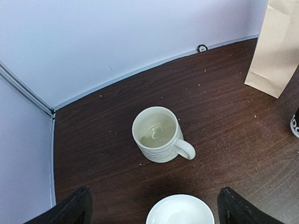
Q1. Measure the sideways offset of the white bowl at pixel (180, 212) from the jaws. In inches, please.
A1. right: 2.0 inches

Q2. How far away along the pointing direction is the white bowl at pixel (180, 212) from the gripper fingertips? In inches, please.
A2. 4.1 inches

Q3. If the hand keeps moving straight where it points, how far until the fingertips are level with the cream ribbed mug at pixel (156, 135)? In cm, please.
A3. 24.9 centimetres

